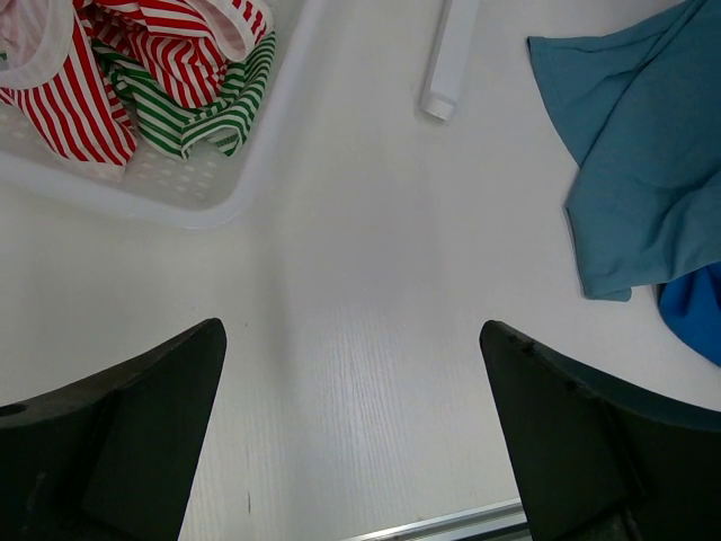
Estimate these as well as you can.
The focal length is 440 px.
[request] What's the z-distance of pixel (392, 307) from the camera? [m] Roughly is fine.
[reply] roughly 0.39 m
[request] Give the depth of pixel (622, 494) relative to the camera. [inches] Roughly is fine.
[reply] roughly 3 in
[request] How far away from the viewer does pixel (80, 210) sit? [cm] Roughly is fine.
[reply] roughly 34 cm
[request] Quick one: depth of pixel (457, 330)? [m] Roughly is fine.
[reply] roughly 0.40 m
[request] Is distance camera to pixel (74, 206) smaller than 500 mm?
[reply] yes
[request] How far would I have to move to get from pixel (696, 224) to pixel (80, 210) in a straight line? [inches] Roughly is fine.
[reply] roughly 22 in
